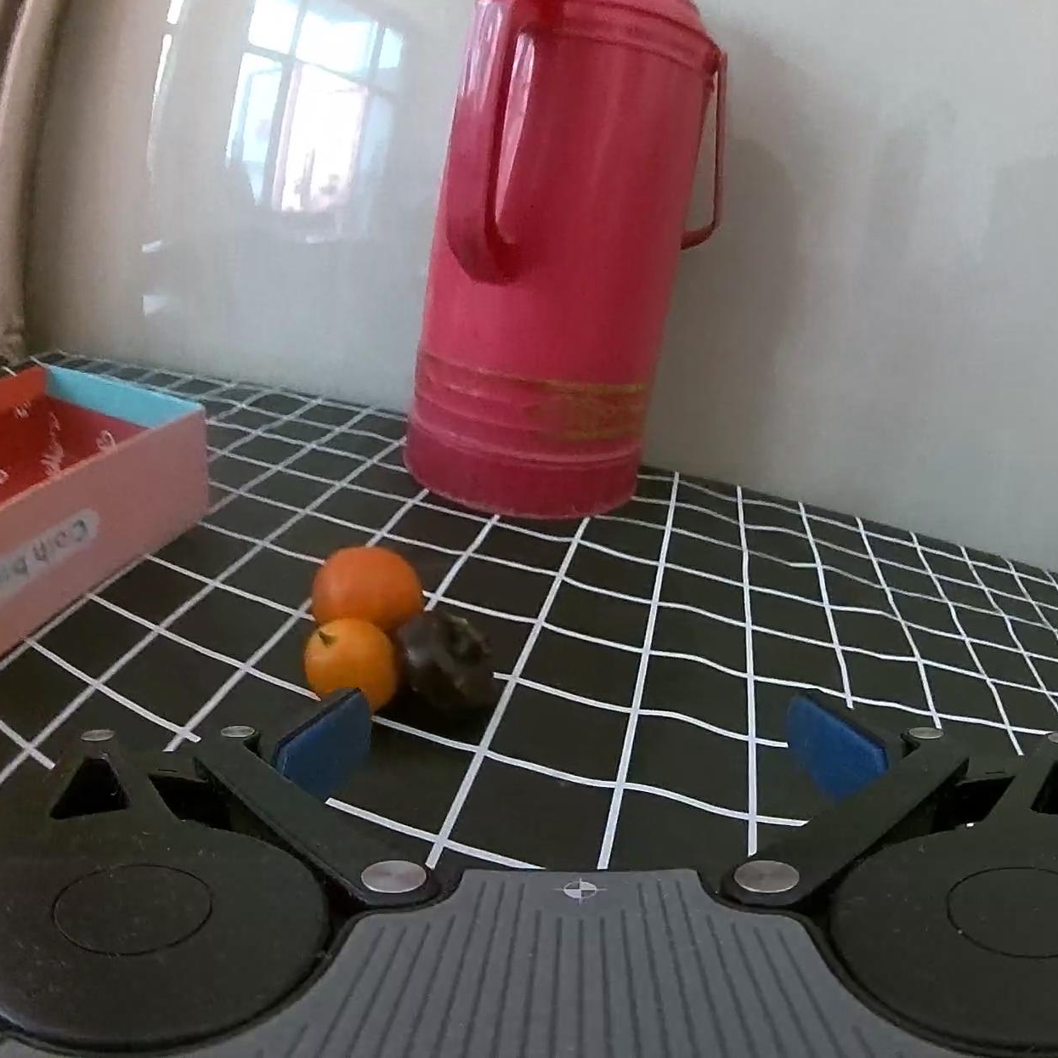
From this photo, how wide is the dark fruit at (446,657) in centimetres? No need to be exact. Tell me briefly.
3 centimeters wide.
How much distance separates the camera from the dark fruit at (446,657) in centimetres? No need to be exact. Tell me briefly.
About 20 centimeters from the camera.
